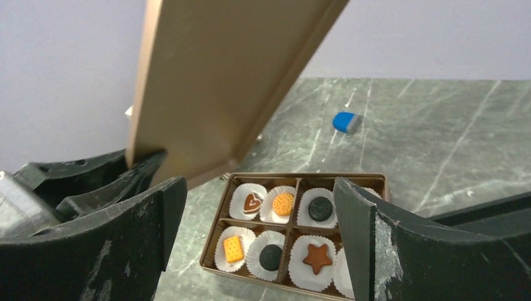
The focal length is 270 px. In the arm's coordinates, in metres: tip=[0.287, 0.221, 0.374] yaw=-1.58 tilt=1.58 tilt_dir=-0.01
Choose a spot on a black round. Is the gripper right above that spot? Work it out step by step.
Black round: at (272, 252)
Where the gripper would land: below the picture
Gap right in the picture ≈ -0.150 m
Gap up in the picture ≈ 0.096 m
Picture right, in the arm's axes = (cos(yaw), sin(yaw)) = (cos(-1.58), sin(-1.58)) = (-0.009, -1.000)
Picture up, in the arm's axes = (-sin(yaw), cos(yaw)) = (1.000, -0.009)
Move = gap right * picture right + gap up * picture up = -0.150 * (-0.009, -1.000) + 0.096 * (1.000, -0.009) = (0.097, 0.149) m
Target = tip + move = (0.287, 0.221) + (0.097, 0.149) = (0.384, 0.370) m
Length of the move = sqrt(0.097^2 + 0.149^2) = 0.178 m
Lined up (within 0.02 m)? 0.178 >= 0.02, so no
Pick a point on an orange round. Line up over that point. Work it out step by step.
Orange round: at (282, 202)
Where the gripper would land: below the picture
Gap right in the picture ≈ -0.125 m
Gap up in the picture ≈ 0.191 m
Picture right, in the arm's axes = (cos(yaw), sin(yaw)) = (cos(-1.58), sin(-1.58)) = (-0.009, -1.000)
Picture up, in the arm's axes = (-sin(yaw), cos(yaw)) = (1.000, -0.009)
Move = gap right * picture right + gap up * picture up = -0.125 * (-0.009, -1.000) + 0.191 * (1.000, -0.009) = (0.192, 0.123) m
Target = tip + move = (0.287, 0.221) + (0.192, 0.123) = (0.479, 0.344) m
Length of the move = sqrt(0.192^2 + 0.123^2) = 0.228 m
Lined up before moving (within 0.02 m)? 0.228 >= 0.02, so no
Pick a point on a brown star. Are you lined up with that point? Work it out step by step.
Brown star: at (317, 259)
Where the gripper would land: below the picture
Gap right in the picture ≈ -0.068 m
Gap up in the picture ≈ 0.072 m
Picture right, in the arm's axes = (cos(yaw), sin(yaw)) = (cos(-1.58), sin(-1.58)) = (-0.009, -1.000)
Picture up, in the arm's axes = (-sin(yaw), cos(yaw)) = (1.000, -0.009)
Move = gap right * picture right + gap up * picture up = -0.068 * (-0.009, -1.000) + 0.072 * (1.000, -0.009) = (0.073, 0.067) m
Target = tip + move = (0.287, 0.221) + (0.073, 0.067) = (0.360, 0.288) m
Length of the move = sqrt(0.073^2 + 0.067^2) = 0.099 m
Lined up (within 0.02 m)? 0.099 >= 0.02, so no
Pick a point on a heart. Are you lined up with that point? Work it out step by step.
Heart: at (253, 200)
Where the gripper would land: below the picture
Gap right in the picture ≈ -0.191 m
Gap up in the picture ≈ 0.209 m
Picture right, in the arm's axes = (cos(yaw), sin(yaw)) = (cos(-1.58), sin(-1.58)) = (-0.009, -1.000)
Picture up, in the arm's axes = (-sin(yaw), cos(yaw)) = (1.000, -0.009)
Move = gap right * picture right + gap up * picture up = -0.191 * (-0.009, -1.000) + 0.209 * (1.000, -0.009) = (0.211, 0.189) m
Target = tip + move = (0.287, 0.221) + (0.211, 0.189) = (0.498, 0.410) m
Length of the move = sqrt(0.211^2 + 0.189^2) = 0.283 m
Lined up (within 0.02 m)? 0.283 >= 0.02, so no
